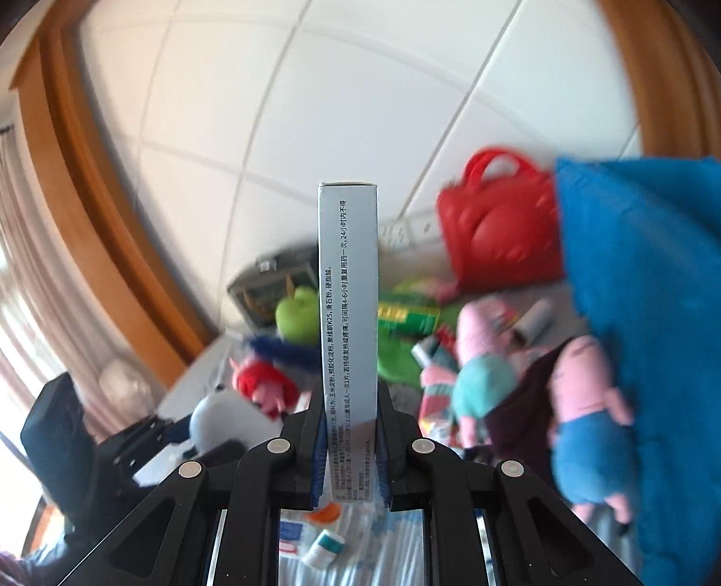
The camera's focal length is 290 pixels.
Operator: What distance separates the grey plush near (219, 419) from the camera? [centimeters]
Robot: The depth is 18.1 centimeters.
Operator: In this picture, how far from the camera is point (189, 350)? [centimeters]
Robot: It's roughly 94.7 centimeters from the lens.
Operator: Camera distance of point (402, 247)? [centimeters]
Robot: Close to 73.6 centimeters.
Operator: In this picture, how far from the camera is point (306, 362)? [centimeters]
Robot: About 55.7 centimeters.
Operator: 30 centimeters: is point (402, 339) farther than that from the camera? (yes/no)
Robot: Yes
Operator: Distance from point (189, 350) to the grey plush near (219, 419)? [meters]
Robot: It's about 0.940 meters.
